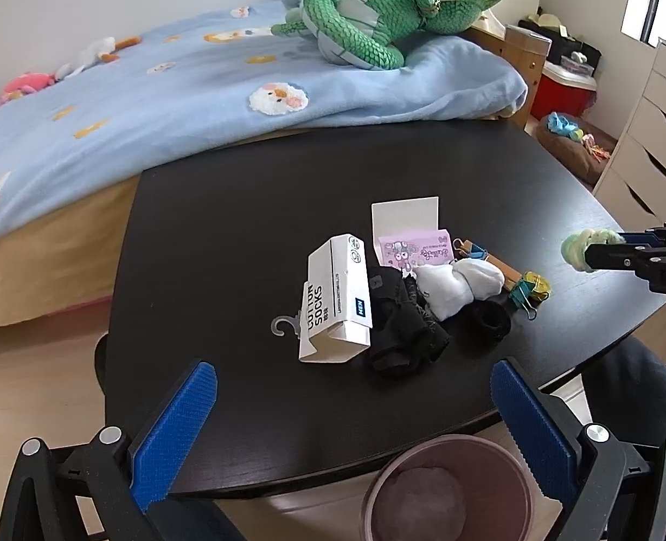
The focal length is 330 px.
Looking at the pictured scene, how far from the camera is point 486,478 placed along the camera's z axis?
37.1 cm

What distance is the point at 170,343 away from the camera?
9.44 inches

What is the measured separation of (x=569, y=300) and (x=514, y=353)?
0.295 ft

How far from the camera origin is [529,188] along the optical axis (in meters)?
0.354

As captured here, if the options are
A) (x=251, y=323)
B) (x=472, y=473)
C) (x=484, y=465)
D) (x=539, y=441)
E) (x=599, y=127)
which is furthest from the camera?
(x=599, y=127)

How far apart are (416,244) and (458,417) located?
5.72 inches

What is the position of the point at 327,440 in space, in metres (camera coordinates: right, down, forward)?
(-0.005, 0.110, 0.196)

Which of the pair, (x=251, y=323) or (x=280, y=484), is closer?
(x=280, y=484)

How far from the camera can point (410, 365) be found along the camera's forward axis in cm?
20.9

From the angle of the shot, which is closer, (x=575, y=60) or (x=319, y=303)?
(x=319, y=303)

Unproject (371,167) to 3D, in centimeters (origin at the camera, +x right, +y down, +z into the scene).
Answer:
(4.4, -12.0, 37.5)

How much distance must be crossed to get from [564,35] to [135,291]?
1833mm

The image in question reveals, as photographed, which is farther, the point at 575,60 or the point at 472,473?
the point at 575,60

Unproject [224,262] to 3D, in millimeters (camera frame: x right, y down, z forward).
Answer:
(-98, -7, 290)

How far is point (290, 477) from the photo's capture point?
182 mm

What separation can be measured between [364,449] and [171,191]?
343mm

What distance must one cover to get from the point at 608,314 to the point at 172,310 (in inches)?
15.83

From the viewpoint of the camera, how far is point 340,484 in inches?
19.12

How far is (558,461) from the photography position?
5.7 cm

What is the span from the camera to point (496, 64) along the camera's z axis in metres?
0.430

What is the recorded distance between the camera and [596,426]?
5.9cm

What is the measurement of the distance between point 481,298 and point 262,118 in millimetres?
352

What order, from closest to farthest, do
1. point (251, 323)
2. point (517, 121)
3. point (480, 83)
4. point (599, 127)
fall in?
point (251, 323) < point (480, 83) < point (517, 121) < point (599, 127)
